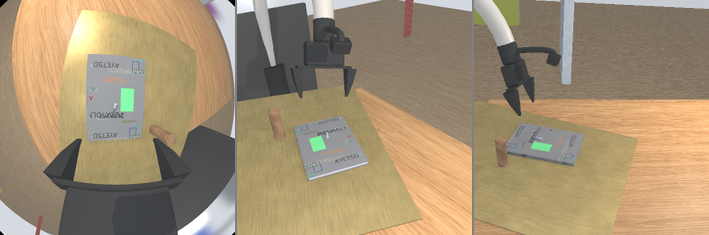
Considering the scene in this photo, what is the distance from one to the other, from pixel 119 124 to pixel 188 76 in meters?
0.267

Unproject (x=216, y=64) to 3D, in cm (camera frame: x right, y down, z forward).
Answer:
(50.9, -27.5, 28.5)

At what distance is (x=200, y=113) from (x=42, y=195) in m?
2.258

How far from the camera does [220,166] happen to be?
328mm

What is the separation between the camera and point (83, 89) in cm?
19.9

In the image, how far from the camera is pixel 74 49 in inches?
6.86

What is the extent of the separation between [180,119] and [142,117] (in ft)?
0.477

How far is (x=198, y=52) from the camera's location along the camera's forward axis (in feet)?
0.806

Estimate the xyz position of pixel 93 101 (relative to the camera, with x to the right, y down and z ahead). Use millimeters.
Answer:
(-50, -33, 200)

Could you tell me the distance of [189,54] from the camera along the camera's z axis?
9.31 inches

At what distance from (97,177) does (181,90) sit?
359mm

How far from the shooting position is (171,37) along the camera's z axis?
211mm

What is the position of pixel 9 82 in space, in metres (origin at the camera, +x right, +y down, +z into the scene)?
(-1.272, -0.424, 0.643)

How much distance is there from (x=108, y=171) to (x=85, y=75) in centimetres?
25.1

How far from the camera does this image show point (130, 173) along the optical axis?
0.275 metres

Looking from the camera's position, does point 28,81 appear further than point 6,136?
No

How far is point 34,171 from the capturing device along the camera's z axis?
92.5 cm

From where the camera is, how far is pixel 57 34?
154 mm

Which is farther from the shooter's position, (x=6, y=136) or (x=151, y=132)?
(x=6, y=136)

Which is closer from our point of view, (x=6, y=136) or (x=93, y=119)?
(x=93, y=119)

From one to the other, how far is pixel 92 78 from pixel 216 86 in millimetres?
553
